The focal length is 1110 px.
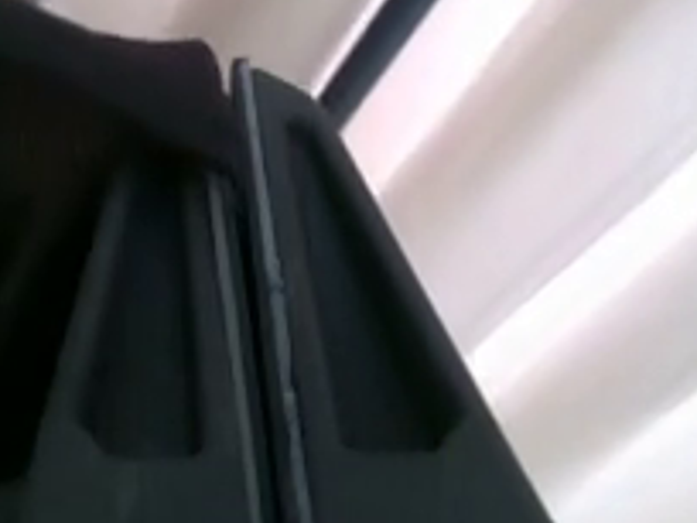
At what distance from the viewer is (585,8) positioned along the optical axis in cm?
77.8

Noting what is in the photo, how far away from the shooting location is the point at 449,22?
803 millimetres

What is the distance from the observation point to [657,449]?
3.266ft

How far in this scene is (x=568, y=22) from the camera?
79.0cm

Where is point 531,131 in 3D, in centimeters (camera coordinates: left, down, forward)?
(-12.7, -9.5, 83.1)

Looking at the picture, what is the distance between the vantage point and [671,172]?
0.786m

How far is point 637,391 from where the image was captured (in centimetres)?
95.3

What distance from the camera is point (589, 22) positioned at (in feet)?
2.557

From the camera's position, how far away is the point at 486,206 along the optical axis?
34.32 inches

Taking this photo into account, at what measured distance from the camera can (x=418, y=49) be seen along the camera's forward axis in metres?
0.819

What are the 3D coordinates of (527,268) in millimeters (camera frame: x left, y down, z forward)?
(-128, 3, 868)

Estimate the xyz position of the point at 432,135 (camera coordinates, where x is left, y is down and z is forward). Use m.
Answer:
(-0.062, -0.100, 0.887)
